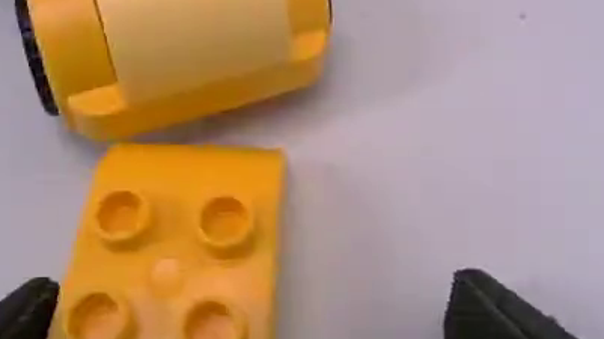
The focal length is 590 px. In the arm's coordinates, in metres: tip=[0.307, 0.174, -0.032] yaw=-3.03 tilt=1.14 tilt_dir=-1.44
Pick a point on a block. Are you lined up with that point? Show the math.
Block: at (164, 290)
Going straight down, the gripper lands at: (257, 307)
Gap right in the image ≈ -0.013 m
Gap up in the image ≈ -0.001 m
Image right, in the arm's axes = (cos(yaw), sin(yaw)) = (cos(-3.03), sin(-3.03)) = (-0.994, -0.111)
Image up, in the arm's axes = (-sin(yaw), cos(yaw)) = (0.111, -0.994)
Move = gap right × image right + gap up × image up = -0.013 × (-0.994, -0.111) + (-0.001) × (0.111, -0.994) = (0.013, 0.002) m
Goal = tip + move = (0.307, 0.174) + (0.013, 0.002) = (0.320, 0.176) m
Distance to move = √(0.013² + 0.002²) = 0.013 m
Lined up (within 0.02 m)? 0.013 < 0.02, so yes
